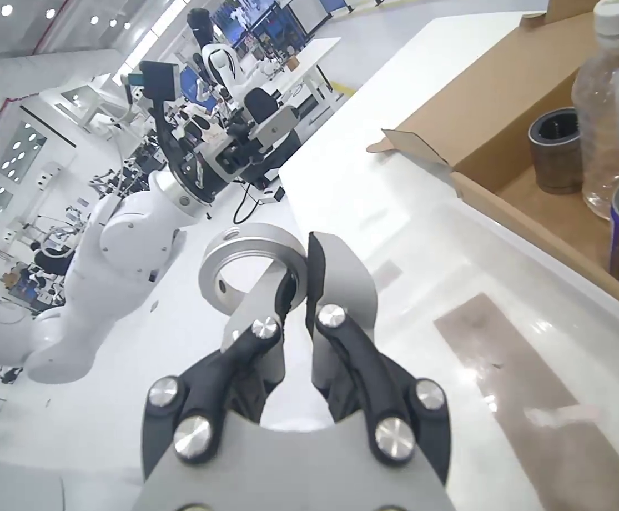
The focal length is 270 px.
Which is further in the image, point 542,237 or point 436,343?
point 436,343

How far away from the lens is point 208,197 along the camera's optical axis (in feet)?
1.067

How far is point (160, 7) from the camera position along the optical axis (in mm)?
4637

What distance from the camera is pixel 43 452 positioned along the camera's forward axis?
2529 mm

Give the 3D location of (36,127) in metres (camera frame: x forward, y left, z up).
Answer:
(4.181, 4.828, 2.276)

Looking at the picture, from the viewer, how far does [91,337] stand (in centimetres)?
40.6

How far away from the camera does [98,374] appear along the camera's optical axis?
280.9cm

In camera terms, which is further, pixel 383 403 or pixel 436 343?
pixel 436 343

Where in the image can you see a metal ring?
[257,233]

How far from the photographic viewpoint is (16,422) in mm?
3480

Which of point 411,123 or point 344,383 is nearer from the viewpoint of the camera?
point 344,383

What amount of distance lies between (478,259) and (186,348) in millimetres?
2258

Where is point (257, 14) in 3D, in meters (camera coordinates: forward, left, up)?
(4.568, 0.916, 4.319)

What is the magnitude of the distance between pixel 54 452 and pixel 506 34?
14.359ft

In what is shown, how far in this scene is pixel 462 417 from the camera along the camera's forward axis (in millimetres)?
232

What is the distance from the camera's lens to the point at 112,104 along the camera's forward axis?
15.783 ft

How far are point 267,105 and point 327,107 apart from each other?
3.245 metres

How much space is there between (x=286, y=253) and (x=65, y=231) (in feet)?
18.784
